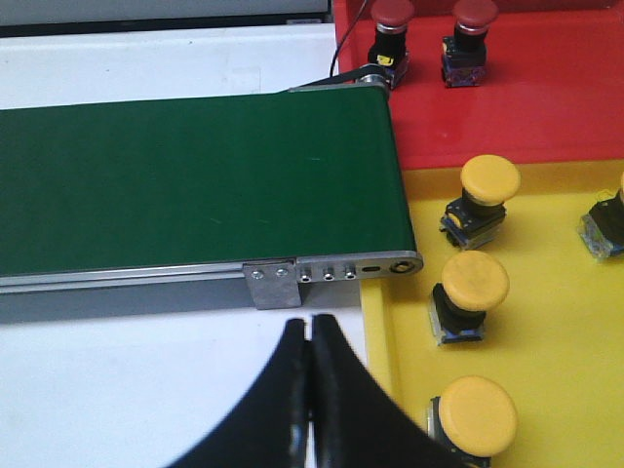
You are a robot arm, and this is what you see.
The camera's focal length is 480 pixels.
* **point (79, 17) minus point (481, 194) depth:** 22.5 centimeters
* **point (23, 325) z-depth:** 35.9 centimeters
* **point (71, 226) or point (216, 58) in front:** point (71, 226)
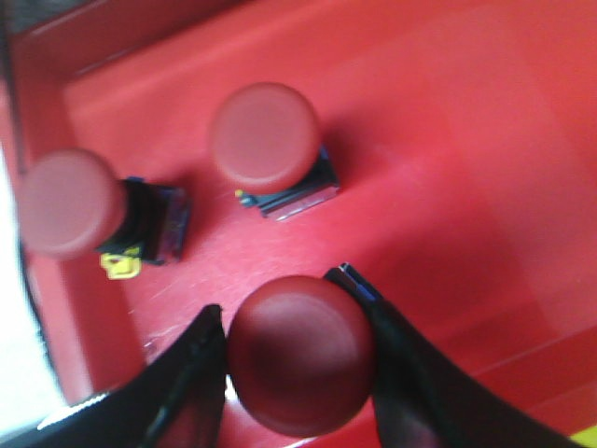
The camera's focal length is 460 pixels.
* **point (409, 78) minus point (56, 190) depth:** 7.1 centimeters
* **point (50, 212) z-depth:** 15.8 centimeters
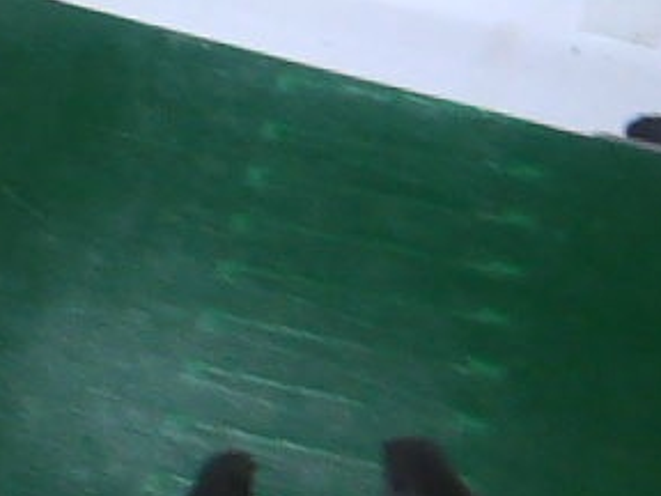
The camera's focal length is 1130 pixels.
* **point (161, 150) z-depth:** 32.2 centimeters
